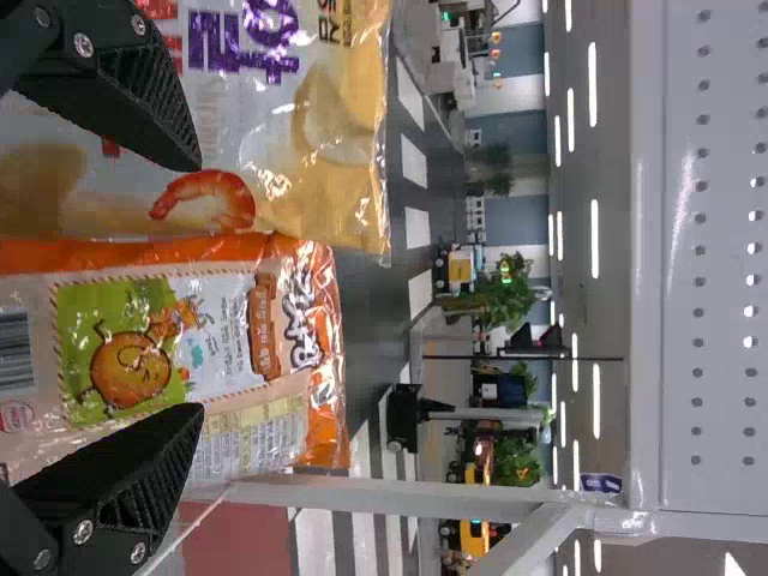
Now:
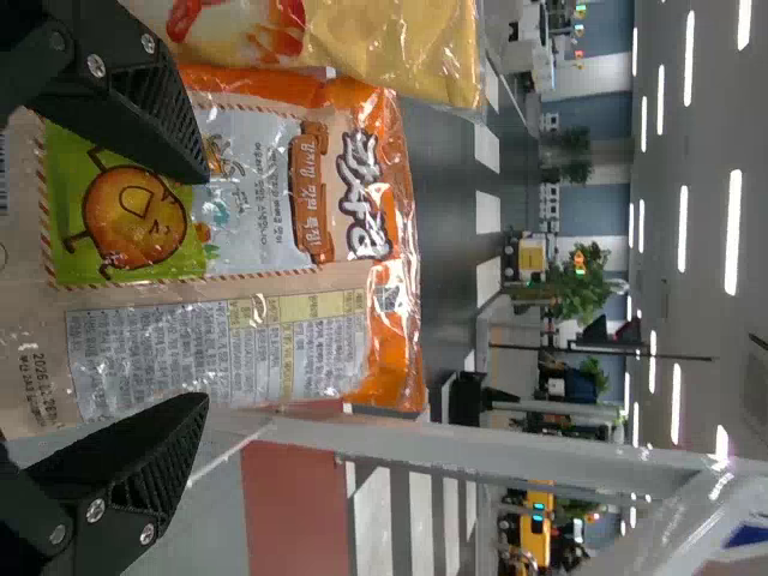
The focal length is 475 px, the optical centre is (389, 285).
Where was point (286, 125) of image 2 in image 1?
[244, 279]
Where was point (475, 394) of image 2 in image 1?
[412, 405]
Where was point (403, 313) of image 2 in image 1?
[333, 402]
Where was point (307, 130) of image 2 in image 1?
[260, 281]
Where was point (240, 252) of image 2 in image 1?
[211, 383]
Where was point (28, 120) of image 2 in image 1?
[48, 309]
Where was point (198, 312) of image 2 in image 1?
hidden
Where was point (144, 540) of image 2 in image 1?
on the gripper
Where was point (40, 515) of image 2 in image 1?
on the gripper
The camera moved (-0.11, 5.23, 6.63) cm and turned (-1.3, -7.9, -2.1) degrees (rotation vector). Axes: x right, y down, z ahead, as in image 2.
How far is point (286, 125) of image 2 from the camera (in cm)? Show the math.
Same point in image 1: (244, 279)
Lens distortion: small
With the camera's turn undone = (244, 279) rotated by (1.3, 7.9, 2.1) degrees = (314, 265)
Parallax in y = 265 - 125 = 140 px
Pixels from centre = 265 - 285 = -20 px
Depth = (focal length × move down - pixels from centre × move ahead) / parallax = (475 × 5.23 - (-20) × 6.63) / 140 = (2484.25 - (-132.6)) / 140 = 2616.85 / 140 = 18.7 cm
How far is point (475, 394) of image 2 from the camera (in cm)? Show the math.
Same point in image 1: (412, 405)
Lens distortion: small
With the camera's turn undone = (412, 405) rotated by (1.3, 7.9, 2.1) degrees = (474, 397)
Parallax in y = 397 - 394 = 3 px, too small to triangulate
Estimated depth ≈ 458.2 cm
